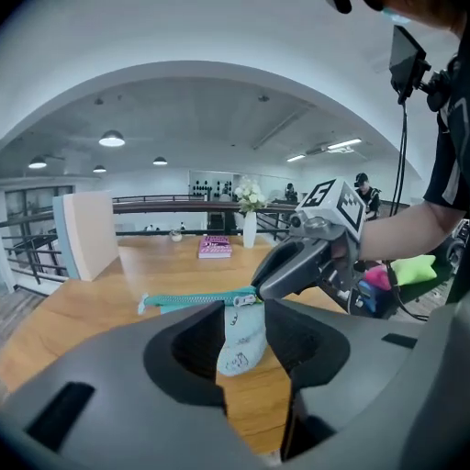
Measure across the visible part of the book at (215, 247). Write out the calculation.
Physical size: about 16.5 cm
Edges: (199, 247), (231, 247)
Apparent size = 231 - 199 = 32 px
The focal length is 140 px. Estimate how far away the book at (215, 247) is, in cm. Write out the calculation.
Distance = focal length * physical size / apparent size = 140 * 16.5 / 32 = 72.2 cm
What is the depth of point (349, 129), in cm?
283.7
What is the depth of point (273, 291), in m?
0.147
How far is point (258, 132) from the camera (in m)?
4.300
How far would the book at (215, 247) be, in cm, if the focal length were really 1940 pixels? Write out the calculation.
Distance = focal length * physical size / apparent size = 1940 * 16.5 / 32 = 1000.3 cm
